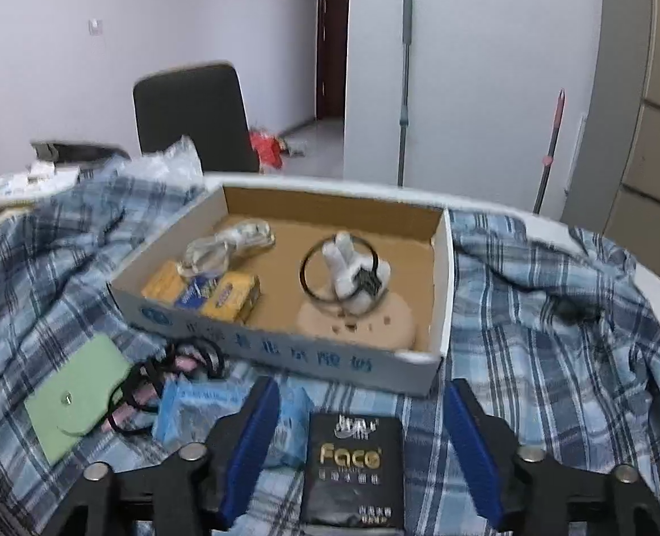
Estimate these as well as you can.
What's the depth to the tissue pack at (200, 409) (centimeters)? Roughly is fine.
16 centimetres
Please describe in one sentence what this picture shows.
A gripper faces a table covered with a checked cloth, on which there are a shallow cardboard box holding several small items, a black package, a blue package, a green flat item and a tangle of dark cord.
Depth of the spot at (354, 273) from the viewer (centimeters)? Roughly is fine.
23 centimetres
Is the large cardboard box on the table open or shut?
Open at the top
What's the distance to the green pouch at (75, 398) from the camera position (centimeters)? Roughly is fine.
18 centimetres
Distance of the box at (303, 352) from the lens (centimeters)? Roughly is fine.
20 centimetres
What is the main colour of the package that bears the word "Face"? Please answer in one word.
Black
